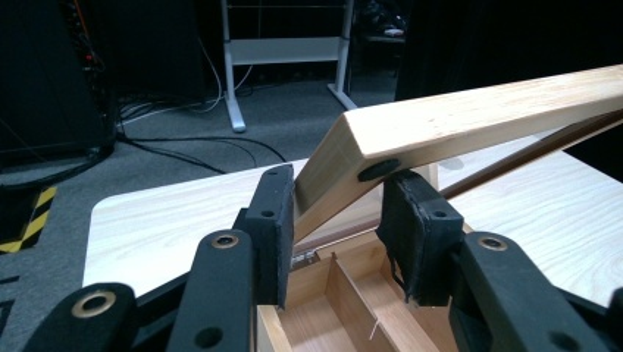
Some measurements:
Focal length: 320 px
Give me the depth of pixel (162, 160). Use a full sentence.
The camera depth at pixel (162, 160) is 152.4 centimetres.
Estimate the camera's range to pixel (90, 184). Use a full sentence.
The photo places pixel (90, 184) at a depth of 135.1 centimetres.
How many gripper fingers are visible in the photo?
There are two gripper fingers.
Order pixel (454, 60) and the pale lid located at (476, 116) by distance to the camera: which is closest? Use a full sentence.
Weighing pixel (454, 60) against the pale lid located at (476, 116) for camera distance, the nearer is the pale lid located at (476, 116).
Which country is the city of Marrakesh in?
Morocco
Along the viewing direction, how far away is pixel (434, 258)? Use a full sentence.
Along the camera's viewing axis, pixel (434, 258) is 7.7 centimetres out.
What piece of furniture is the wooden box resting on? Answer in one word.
Table
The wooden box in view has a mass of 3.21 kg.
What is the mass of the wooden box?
3.21 kg
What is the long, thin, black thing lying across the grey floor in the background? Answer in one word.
Cable
